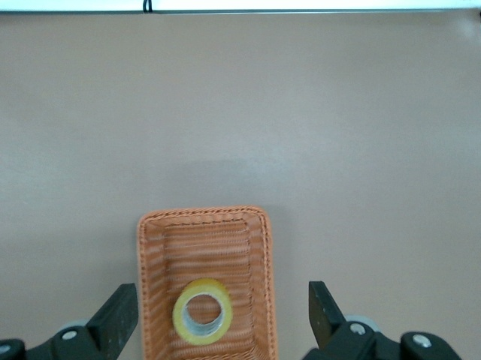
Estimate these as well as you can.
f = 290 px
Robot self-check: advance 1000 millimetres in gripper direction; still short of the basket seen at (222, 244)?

no

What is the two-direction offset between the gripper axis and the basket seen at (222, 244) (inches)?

Move 1.0 inches to the left and 4.5 inches down.

